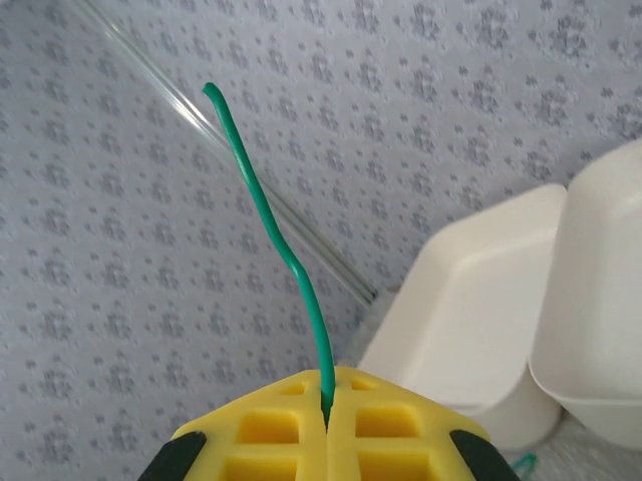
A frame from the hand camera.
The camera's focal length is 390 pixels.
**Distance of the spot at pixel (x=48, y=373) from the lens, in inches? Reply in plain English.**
The camera is separated from the spot at pixel (x=48, y=373) by 22.8 in.

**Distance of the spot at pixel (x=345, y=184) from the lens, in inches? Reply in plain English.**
The camera is separated from the spot at pixel (x=345, y=184) by 30.8 in.

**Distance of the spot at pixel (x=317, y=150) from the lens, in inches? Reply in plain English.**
The camera is separated from the spot at pixel (x=317, y=150) by 30.0 in.

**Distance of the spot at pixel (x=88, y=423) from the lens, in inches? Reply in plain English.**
The camera is separated from the spot at pixel (x=88, y=423) by 23.0 in.

